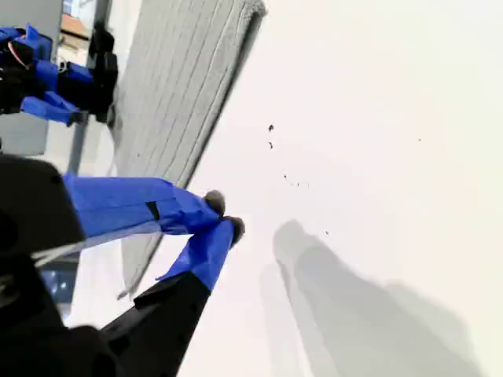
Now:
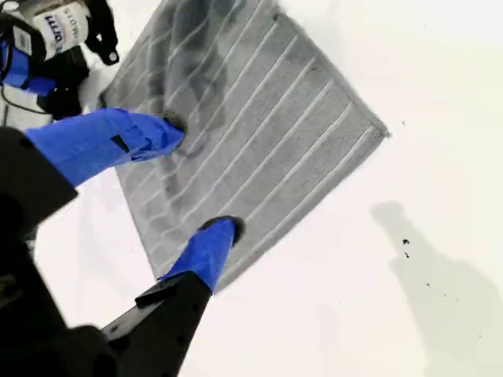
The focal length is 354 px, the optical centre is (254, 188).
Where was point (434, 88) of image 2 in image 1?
out of view
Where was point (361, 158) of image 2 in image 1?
[243, 50]
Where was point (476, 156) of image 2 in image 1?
out of view
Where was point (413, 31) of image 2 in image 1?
out of view
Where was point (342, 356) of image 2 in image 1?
[217, 297]
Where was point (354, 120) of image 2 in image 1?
[238, 12]
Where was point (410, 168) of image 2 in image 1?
[277, 36]
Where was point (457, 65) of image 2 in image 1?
out of view
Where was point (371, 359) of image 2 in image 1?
[238, 294]
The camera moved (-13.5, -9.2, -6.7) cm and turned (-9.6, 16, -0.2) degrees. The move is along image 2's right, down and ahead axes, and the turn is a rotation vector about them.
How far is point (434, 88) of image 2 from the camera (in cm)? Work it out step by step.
Match in image 1: out of view, so can't triangulate
Depth: about 21.7 cm
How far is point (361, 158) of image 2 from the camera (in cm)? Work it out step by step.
Match in image 1: (243, 50)
Lens distortion: small
Without the rotation = (243, 50) rotated by (9.6, -16, 0.2) degrees = (135, -34)
Shift in x = 135 - 361 = -226 px
Pixels from centre = 135 - 254 = -119 px
Depth = (focal length * move right - pixels from centre * move ahead) / shift = (354 * (-13.5) - (-119) * (-6.7)) / (-226) = (-4779 - 797.3) / (-226) = -5576.3 / (-226) = 24.7 cm
